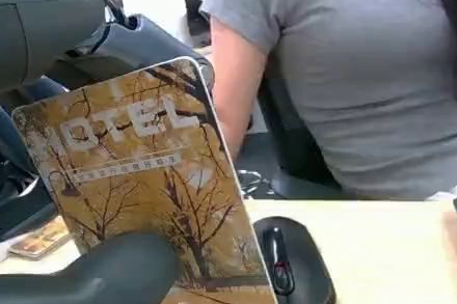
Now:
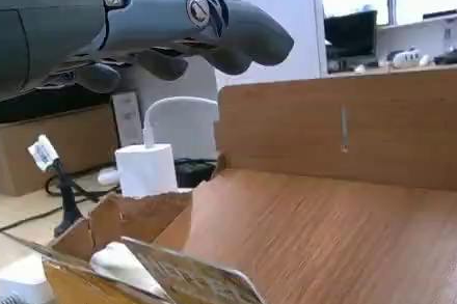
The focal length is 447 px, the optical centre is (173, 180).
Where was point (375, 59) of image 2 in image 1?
hidden
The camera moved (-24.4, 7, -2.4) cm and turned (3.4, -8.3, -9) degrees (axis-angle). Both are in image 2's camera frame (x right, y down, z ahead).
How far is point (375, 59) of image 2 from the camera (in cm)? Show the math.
Same point in image 1: hidden, so can't triangulate
Depth ≈ 270.1 cm
